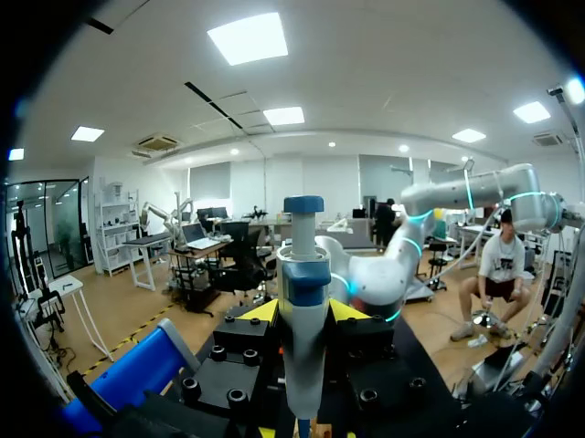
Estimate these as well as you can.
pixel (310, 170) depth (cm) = 509
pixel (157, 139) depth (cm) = 263
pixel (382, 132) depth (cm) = 336
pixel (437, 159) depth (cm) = 458
